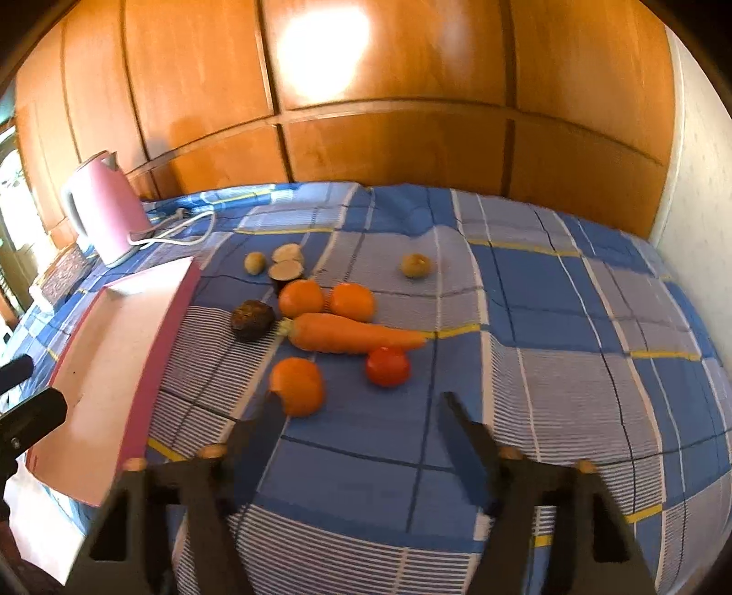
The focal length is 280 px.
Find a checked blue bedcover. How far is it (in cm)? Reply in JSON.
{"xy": [572, 321], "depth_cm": 21.6}
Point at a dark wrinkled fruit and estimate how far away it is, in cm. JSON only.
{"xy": [252, 319], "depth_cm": 23.0}
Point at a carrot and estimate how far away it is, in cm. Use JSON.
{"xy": [352, 337], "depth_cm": 20.7}
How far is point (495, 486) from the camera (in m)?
0.06
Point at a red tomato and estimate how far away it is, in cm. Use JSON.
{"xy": [388, 366], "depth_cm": 18.6}
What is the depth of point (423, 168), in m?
0.42
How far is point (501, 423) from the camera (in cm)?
15.3
